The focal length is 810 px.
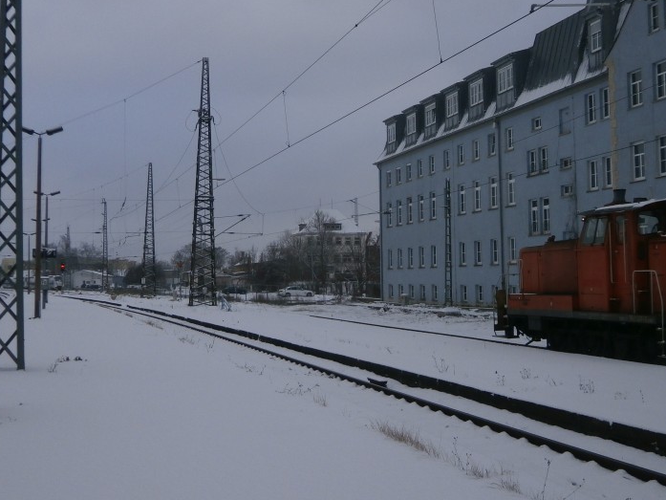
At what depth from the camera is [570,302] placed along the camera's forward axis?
61.9ft

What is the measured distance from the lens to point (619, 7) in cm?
3498

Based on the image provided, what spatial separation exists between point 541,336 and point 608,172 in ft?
57.6

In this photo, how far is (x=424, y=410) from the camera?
1184cm

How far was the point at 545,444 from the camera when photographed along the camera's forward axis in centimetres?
914

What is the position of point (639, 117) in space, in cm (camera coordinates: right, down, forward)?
(1278, -553, 3337)

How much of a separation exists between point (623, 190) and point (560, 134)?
2244 cm

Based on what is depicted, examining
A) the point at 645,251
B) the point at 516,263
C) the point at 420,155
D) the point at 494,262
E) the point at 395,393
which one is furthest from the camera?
the point at 420,155

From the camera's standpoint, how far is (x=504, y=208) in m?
44.9

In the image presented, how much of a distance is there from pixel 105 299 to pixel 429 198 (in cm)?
3366

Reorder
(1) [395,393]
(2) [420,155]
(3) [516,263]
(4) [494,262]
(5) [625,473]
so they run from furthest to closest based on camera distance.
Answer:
(2) [420,155] → (4) [494,262] → (3) [516,263] → (1) [395,393] → (5) [625,473]

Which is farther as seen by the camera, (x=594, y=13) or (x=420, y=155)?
(x=420, y=155)

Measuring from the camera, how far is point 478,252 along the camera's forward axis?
157 feet

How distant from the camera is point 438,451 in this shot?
28.1ft

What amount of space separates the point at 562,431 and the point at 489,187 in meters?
37.6

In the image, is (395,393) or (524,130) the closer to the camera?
(395,393)

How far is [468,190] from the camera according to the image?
161ft

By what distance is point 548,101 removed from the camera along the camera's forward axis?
4083 centimetres

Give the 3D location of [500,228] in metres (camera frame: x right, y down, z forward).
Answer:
(9.40, -1.18, 45.19)

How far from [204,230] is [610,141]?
844 inches

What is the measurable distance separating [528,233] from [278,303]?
2445cm

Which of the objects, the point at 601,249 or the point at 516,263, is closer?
the point at 601,249

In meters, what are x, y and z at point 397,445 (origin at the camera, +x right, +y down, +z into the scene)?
(0.69, 2.08, 8.62)
